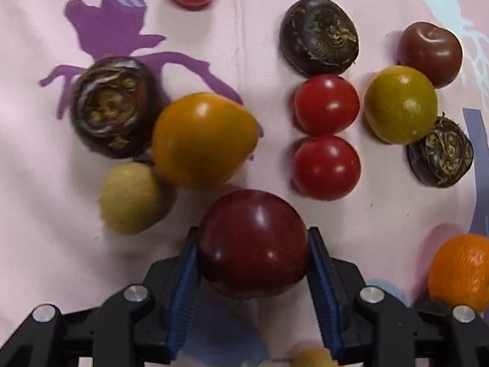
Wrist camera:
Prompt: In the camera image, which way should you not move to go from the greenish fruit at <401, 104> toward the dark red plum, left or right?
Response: right

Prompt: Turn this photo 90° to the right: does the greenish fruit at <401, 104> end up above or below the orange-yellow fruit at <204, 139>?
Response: below

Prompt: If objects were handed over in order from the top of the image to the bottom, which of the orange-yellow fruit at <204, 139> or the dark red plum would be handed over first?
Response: the orange-yellow fruit

